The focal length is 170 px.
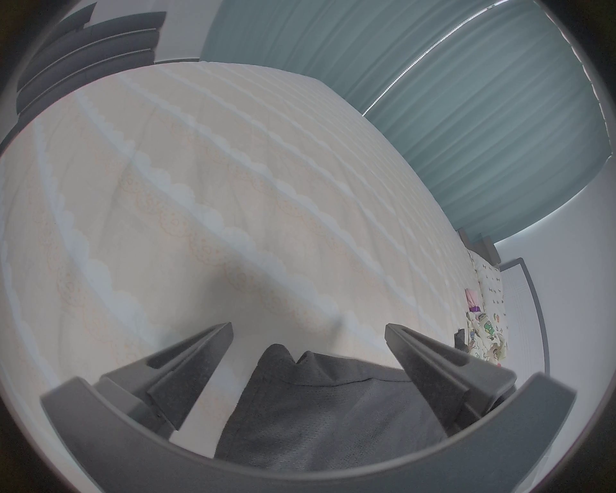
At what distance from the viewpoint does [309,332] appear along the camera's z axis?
116 millimetres

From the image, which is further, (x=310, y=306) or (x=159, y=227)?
(x=310, y=306)

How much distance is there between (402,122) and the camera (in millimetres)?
916

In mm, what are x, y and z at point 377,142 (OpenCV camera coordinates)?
(272, -409, 558)

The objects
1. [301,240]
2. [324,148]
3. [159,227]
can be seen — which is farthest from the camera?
[324,148]

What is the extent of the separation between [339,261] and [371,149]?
43.7cm

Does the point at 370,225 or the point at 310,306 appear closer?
the point at 310,306

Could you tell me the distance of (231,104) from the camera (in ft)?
0.605

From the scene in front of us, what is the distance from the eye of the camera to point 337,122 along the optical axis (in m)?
0.386

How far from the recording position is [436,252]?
15.26 inches

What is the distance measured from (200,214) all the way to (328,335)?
0.135 m

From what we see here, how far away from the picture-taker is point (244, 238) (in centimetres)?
11.9

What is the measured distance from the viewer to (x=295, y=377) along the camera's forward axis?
0.086 metres

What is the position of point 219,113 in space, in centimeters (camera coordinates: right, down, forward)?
(-11.3, -17.1, 16.3)

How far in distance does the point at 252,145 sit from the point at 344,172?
0.488ft

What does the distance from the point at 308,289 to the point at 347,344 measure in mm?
60

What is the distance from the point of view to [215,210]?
0.376ft

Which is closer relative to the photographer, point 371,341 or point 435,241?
point 371,341

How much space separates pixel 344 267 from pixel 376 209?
0.490ft

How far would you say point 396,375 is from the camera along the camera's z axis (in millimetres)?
137

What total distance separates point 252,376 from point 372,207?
26.2 cm

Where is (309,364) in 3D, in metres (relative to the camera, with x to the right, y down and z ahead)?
(0.001, 0.078, 0.096)

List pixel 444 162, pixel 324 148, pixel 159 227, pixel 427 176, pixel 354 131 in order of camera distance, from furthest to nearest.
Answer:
pixel 427 176
pixel 444 162
pixel 354 131
pixel 324 148
pixel 159 227
